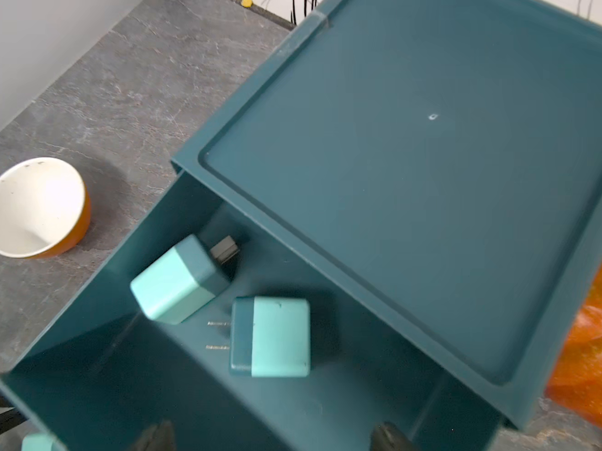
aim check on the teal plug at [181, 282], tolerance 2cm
No.

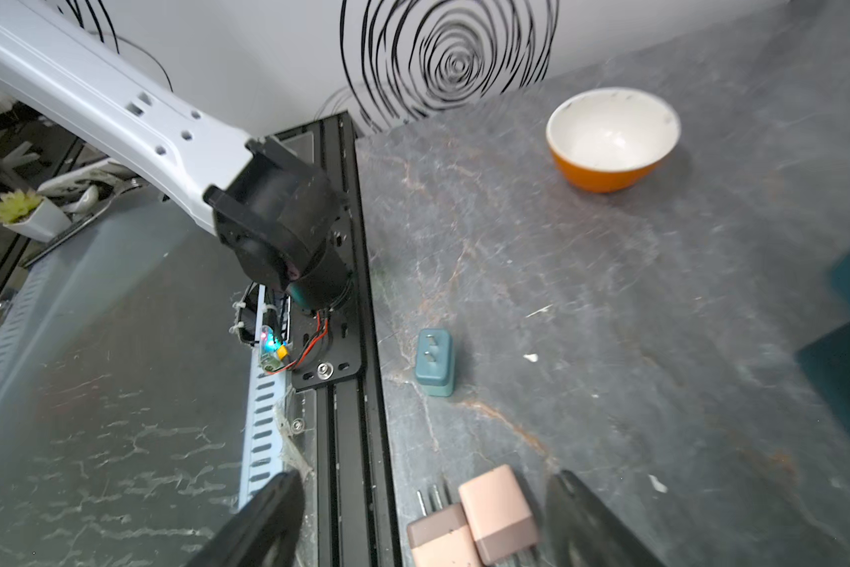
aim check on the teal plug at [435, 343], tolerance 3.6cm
No.

